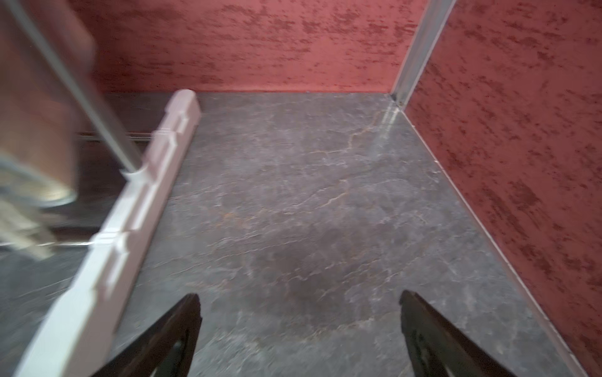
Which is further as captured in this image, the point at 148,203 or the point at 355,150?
the point at 355,150

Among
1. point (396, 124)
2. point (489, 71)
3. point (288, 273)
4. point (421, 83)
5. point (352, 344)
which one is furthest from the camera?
point (421, 83)

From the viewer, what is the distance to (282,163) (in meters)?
0.35

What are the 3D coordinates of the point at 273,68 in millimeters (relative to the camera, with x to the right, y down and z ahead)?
(-54, -242, 473)

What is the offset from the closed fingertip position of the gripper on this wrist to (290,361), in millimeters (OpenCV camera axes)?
(-7, 105, 103)

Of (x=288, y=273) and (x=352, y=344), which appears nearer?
(x=352, y=344)

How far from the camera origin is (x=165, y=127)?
32.6 centimetres

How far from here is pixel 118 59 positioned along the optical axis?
419 millimetres

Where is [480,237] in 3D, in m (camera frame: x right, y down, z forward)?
(0.252, 0.068, 0.290)

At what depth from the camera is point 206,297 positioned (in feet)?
0.74

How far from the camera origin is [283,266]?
251 millimetres

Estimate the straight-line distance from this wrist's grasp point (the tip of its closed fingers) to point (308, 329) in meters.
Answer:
0.15

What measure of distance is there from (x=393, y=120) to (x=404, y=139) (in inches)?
2.25

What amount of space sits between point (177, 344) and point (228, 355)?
0.492 ft

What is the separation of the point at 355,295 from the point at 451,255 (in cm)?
14.2

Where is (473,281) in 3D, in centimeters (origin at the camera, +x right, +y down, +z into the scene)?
(21.3, 10.9, 25.3)

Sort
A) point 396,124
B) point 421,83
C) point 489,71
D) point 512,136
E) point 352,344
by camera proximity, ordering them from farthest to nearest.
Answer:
point 421,83, point 396,124, point 489,71, point 512,136, point 352,344

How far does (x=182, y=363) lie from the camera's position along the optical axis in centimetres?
8.3

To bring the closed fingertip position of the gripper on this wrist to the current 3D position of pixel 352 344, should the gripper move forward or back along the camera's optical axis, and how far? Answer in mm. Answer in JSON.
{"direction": "forward", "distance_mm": 114}

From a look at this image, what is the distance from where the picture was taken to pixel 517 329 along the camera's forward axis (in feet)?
0.74

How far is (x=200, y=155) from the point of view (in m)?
0.35

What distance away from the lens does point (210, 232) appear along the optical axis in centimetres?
27.1

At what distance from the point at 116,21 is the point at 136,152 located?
0.979ft

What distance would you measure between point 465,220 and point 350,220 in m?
0.17

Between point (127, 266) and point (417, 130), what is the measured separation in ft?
1.89

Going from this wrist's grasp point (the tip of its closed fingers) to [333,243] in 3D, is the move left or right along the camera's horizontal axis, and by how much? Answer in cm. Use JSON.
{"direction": "right", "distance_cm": 4.6}
